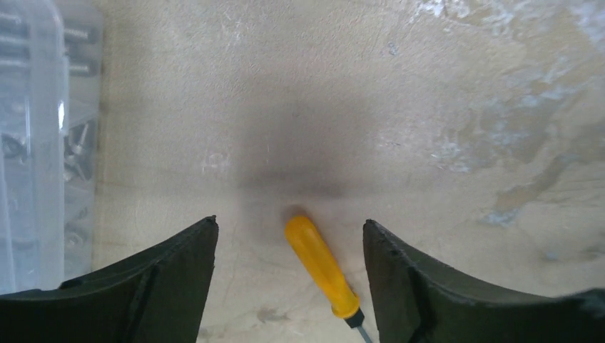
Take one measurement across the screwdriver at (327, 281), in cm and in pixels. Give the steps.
True size ~ 1.6 cm
Edges: (319, 287), (342, 273)
Size in pixels = sqrt((342 - 319)**2 + (287 - 273)**2) = 27 px
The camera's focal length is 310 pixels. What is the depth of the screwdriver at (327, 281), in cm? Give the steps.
Distance from the camera = focal length * true size / size in pixels = 310 * 1.6 / 27 = 18.4 cm
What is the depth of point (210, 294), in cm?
20.7
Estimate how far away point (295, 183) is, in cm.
16.7
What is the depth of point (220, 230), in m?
0.182
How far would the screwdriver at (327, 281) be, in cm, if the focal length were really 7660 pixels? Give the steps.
Distance from the camera = focal length * true size / size in pixels = 7660 * 1.6 / 27 = 453.9 cm
